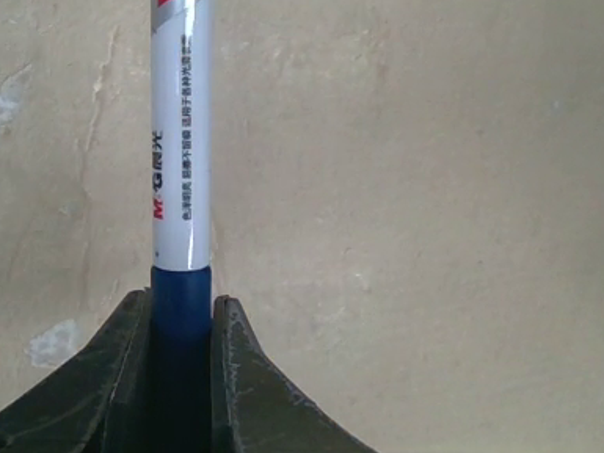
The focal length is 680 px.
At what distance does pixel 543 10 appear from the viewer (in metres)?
0.243

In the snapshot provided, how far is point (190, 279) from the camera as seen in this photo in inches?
4.54

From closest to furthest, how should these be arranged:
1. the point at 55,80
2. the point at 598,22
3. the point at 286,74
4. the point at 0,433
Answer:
1. the point at 0,433
2. the point at 55,80
3. the point at 286,74
4. the point at 598,22

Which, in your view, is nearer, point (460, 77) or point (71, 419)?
point (71, 419)

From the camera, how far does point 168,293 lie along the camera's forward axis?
115mm

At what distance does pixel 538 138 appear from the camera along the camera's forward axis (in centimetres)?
25.1

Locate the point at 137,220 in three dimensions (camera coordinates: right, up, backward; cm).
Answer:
(-5.0, 0.2, -19.7)

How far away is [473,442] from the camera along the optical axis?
26.3cm

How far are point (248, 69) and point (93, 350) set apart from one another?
0.121 meters

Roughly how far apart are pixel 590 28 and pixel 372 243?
0.113 metres

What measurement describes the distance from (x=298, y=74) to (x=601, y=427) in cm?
19.2

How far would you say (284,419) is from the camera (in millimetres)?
83

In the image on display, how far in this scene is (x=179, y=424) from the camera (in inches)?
4.66

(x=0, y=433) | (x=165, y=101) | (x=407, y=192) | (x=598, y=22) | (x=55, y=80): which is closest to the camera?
(x=0, y=433)

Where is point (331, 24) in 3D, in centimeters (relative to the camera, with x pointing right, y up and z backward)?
(0.9, 6.4, -21.1)

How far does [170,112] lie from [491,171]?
0.162m

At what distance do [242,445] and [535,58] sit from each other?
0.211m

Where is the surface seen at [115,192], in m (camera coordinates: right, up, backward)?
(-0.055, 0.010, -0.193)

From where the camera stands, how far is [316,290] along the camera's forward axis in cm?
22.5

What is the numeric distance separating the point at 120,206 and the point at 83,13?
0.184 feet

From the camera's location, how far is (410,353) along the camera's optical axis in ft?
0.803

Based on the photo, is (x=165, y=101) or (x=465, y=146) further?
(x=465, y=146)

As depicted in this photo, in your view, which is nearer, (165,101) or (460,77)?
(165,101)
